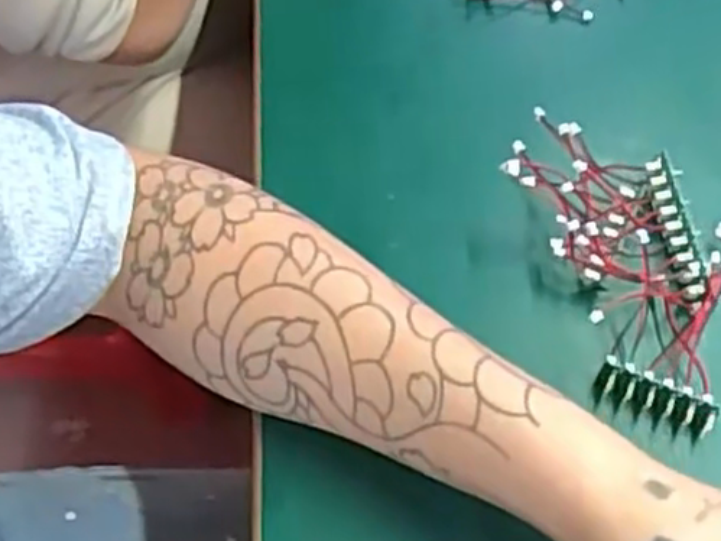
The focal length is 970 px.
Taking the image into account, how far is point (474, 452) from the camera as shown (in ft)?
1.016

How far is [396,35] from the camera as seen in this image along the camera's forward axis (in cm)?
49.4

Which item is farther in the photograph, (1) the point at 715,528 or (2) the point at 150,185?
(2) the point at 150,185

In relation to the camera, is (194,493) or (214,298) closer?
(214,298)

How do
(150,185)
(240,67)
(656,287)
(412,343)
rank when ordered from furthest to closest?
(240,67), (656,287), (150,185), (412,343)

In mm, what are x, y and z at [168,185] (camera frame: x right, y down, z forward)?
(-71, -31, 355)

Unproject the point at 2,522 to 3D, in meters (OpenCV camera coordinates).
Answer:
(-0.190, 0.134, 0.504)

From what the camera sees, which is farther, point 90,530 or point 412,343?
point 90,530

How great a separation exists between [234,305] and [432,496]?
0.332 feet

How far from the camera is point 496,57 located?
19.01 inches

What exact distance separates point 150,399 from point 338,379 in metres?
0.761

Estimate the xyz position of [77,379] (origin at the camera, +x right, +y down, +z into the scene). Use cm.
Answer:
(-31.0, 11.9, 104.5)

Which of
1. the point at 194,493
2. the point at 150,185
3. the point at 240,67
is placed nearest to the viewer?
the point at 150,185

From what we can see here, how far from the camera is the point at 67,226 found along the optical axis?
1.092ft

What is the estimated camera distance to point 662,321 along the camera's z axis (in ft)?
1.331

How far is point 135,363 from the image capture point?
103.6 cm

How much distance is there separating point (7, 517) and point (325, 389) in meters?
0.262

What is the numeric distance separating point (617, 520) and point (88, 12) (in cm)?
32.5

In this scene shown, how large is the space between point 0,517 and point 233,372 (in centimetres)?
23.3

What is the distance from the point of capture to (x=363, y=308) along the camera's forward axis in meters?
0.331

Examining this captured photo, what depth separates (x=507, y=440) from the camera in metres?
0.301

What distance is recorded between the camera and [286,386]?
1.127 feet

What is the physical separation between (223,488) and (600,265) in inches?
10.79
